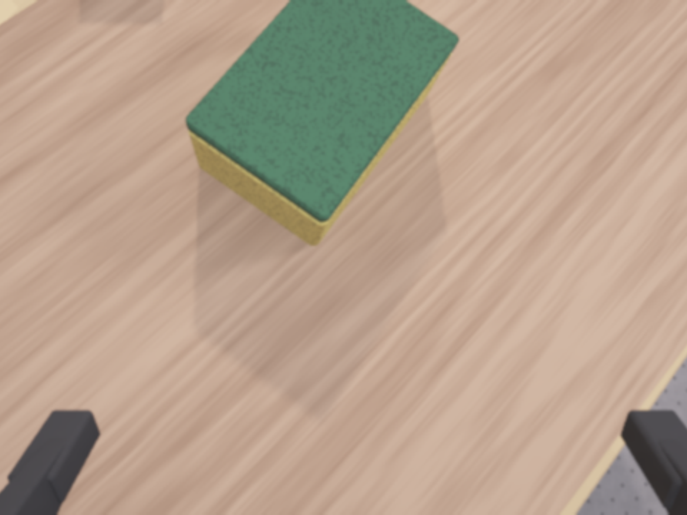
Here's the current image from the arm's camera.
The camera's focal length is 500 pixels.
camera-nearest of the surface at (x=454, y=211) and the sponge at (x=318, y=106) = sponge at (x=318, y=106)
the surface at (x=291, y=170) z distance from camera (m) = 0.18
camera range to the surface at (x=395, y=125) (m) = 0.19
